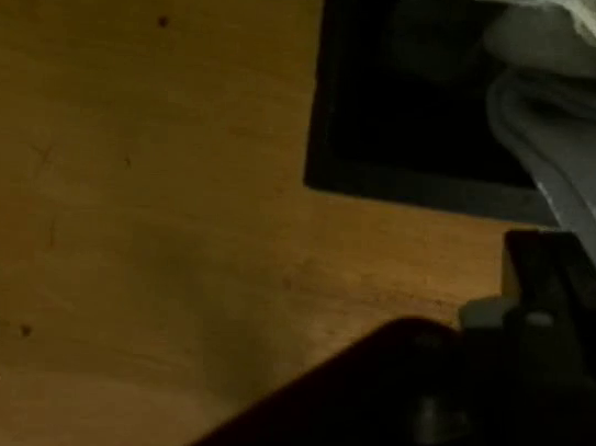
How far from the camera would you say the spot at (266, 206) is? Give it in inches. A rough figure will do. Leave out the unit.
14
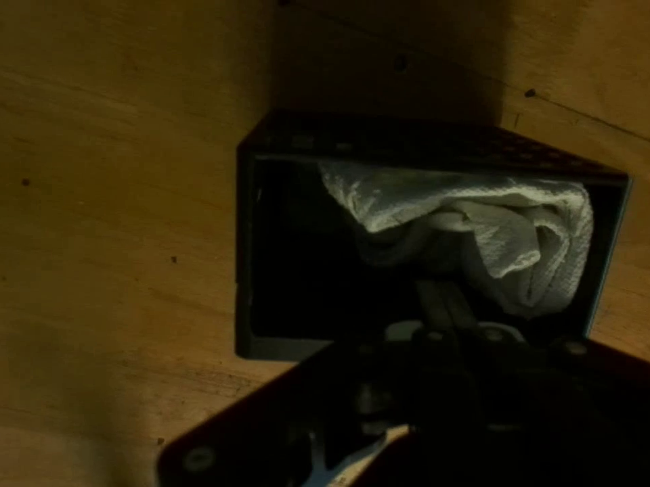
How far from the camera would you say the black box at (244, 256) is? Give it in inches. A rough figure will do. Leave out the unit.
7
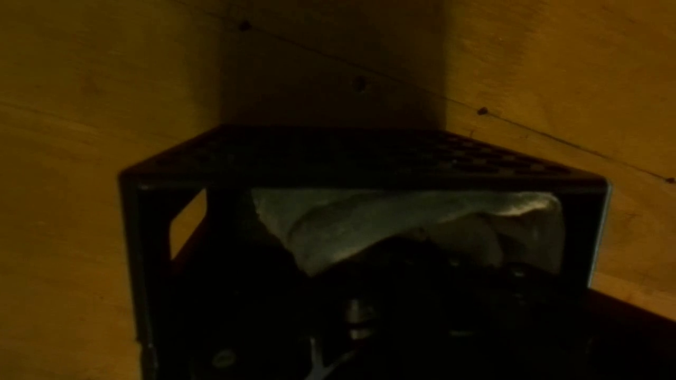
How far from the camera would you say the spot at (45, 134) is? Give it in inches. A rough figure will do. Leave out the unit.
8
